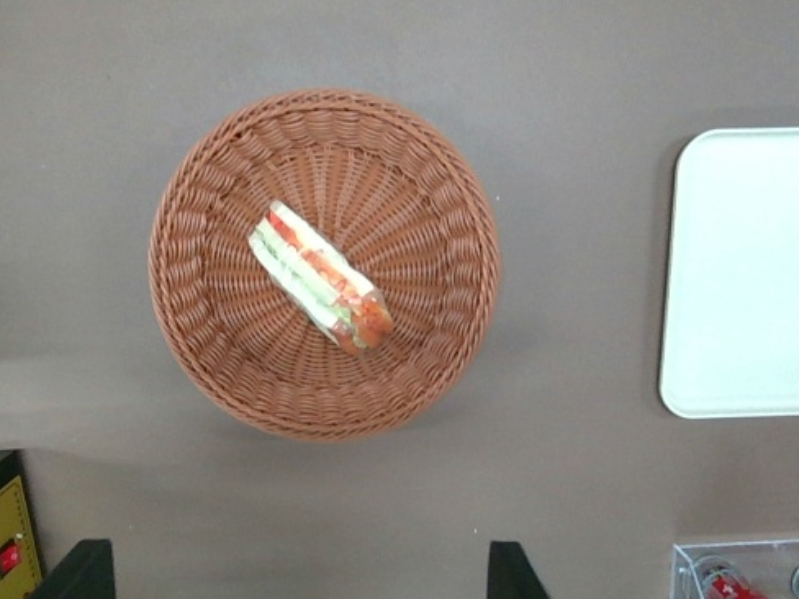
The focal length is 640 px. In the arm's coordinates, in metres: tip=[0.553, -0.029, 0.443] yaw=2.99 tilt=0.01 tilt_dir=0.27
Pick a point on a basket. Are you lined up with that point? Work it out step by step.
Basket: pixel (369, 174)
Going straight down, the gripper lands at: (339, 341)
Error right in the image ≈ 0.025 m
Error up in the image ≈ 0.134 m
Image right, in the arm's axes = (cos(yaw), sin(yaw)) = (cos(2.99), sin(2.99)) = (-0.989, 0.151)
Image up, in the arm's axes = (-sin(yaw), cos(yaw)) = (-0.151, -0.989)
Move = error right × image right + error up × image up = 0.025 × (-0.989, 0.151) + 0.134 × (-0.151, -0.989) = (-0.045, -0.129) m
New position = tip + move = (0.553, -0.029) + (-0.045, -0.129) = (0.508, -0.158) m
Length of the move = √((-0.045)² + (-0.129)²) = 0.137 m
Lined up (within 0.02 m)? 0.137 ≥ 0.02, so no
